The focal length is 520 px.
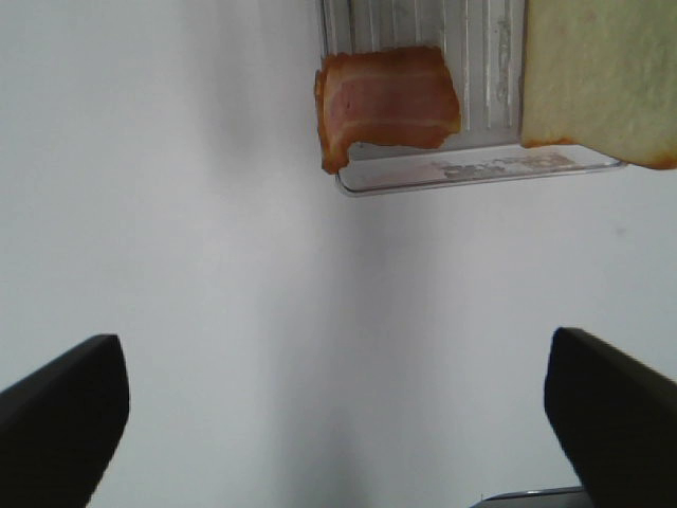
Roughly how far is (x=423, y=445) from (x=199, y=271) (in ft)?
0.580

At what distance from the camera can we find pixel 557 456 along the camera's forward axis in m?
0.338

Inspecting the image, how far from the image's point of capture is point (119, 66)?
25.8 cm

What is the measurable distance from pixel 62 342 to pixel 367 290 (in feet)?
0.574

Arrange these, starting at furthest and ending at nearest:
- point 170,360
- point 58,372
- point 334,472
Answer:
1. point 334,472
2. point 170,360
3. point 58,372

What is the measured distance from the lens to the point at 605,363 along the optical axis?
99mm

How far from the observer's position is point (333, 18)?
0.844ft

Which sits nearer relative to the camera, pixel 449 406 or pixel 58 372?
pixel 58 372

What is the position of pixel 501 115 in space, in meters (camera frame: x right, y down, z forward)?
(0.086, -0.060, 0.274)

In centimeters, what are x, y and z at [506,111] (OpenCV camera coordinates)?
(8.8, -6.2, 27.3)

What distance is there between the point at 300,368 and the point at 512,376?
128 millimetres

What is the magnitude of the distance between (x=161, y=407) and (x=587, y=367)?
0.271m

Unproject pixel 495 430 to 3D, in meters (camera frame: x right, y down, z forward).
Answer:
(0.100, 0.125, 0.329)

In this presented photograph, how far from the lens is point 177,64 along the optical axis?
25.9 centimetres

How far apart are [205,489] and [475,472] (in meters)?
0.172

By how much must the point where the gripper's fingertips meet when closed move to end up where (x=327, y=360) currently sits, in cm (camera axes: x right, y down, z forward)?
(-0.5, 4.5, 18.9)

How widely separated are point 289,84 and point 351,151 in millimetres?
47

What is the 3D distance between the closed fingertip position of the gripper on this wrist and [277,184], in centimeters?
17.1

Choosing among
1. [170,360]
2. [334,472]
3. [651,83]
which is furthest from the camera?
[334,472]

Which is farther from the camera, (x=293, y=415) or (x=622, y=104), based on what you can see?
(x=293, y=415)

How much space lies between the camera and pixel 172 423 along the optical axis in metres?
0.317

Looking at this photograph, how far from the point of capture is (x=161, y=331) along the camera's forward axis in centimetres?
29.9

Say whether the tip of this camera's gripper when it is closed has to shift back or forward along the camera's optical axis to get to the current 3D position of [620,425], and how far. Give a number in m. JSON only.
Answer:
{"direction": "back", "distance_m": 0.026}

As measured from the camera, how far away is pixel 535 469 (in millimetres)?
339

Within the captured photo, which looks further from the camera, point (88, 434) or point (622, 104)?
point (622, 104)

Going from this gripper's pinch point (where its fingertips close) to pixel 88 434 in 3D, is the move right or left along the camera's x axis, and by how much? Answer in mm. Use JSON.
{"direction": "left", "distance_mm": 48}

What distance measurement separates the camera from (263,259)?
29.0 cm
